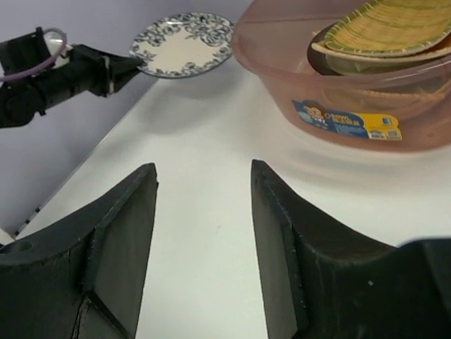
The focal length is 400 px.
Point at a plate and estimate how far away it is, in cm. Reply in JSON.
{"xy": [182, 45], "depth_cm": 77.3}
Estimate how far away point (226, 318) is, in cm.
46.6
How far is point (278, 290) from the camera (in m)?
0.08
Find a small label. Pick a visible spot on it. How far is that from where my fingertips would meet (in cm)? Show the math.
Where the fingertips would meet: pixel (203, 169), depth ≈ 14.9 cm
Small label: pixel (366, 125), depth ≈ 48.8 cm
Ahead = object depth - fingertip depth = 48.8 - 14.9 = 33.9 cm
Right of the fingertips ≈ 18.9 cm
Down from the fingertips ≈ -1.0 cm
Total distance = sqrt(ahead^2 + right^2 + down^2) = sqrt(33.9^2 + 18.9^2 + (-1.0)^2) = 38.8 cm
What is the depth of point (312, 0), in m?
0.74
